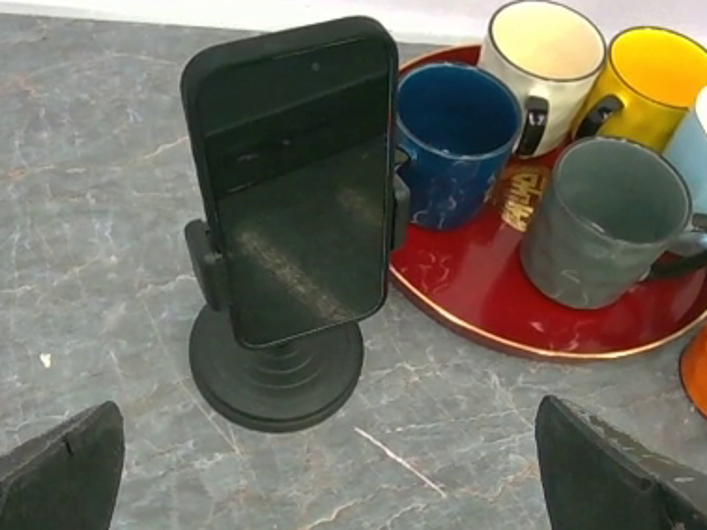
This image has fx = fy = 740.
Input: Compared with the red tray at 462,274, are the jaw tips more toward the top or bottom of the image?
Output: bottom
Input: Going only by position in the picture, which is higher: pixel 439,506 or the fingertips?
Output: the fingertips
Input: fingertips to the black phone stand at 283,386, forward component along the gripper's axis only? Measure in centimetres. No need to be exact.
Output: 18 centimetres
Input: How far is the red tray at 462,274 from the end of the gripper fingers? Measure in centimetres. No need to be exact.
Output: 39 centimetres
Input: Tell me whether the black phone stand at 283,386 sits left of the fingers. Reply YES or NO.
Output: YES
